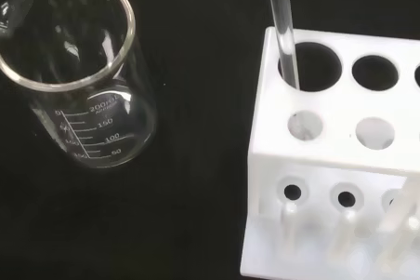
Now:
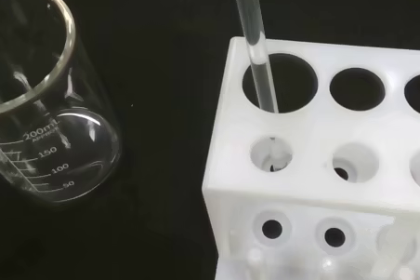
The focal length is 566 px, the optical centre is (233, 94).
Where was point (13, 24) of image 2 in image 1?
[72, 11]
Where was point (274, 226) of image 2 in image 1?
[294, 190]
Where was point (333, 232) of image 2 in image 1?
[344, 195]
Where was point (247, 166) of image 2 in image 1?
[286, 135]
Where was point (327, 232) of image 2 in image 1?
[340, 195]
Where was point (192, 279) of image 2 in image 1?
[224, 234]
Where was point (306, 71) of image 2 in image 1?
[330, 57]
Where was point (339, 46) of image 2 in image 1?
[359, 36]
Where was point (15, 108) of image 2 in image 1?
[88, 84]
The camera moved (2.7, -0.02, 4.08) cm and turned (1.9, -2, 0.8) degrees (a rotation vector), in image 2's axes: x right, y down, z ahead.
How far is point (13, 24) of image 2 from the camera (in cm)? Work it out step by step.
Same point in image 1: (72, 11)
Lens distortion: small
Without the rotation = (72, 11) rotated by (-1.9, 2, -0.8) degrees = (93, 33)
Disparity in x = 93 - 13 = 80 px
Pixels from centre = 93 - 233 = -140 px
Depth = (focal length * move right - pixels from centre * move ahead) / disparity = (566 * 2.7 - (-140) * 4.08) / 80 = (1528.2 - (-571.2)) / 80 = 2099.4 / 80 = 26.2 cm
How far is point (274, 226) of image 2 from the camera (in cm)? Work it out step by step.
Same point in image 1: (294, 190)
Lens distortion: small
Without the rotation = (294, 190) rotated by (-1.9, 2, -0.8) degrees = (316, 209)
Disparity in x = 316 - 274 = 42 px
Pixels from centre = 316 - 233 = 83 px
Depth = (focal length * move right - pixels from centre * move ahead) / disparity = (566 * 2.7 - 83 * 4.08) / 42 = (1528.2 - 338.64) / 42 = 1189.56 / 42 = 28.3 cm
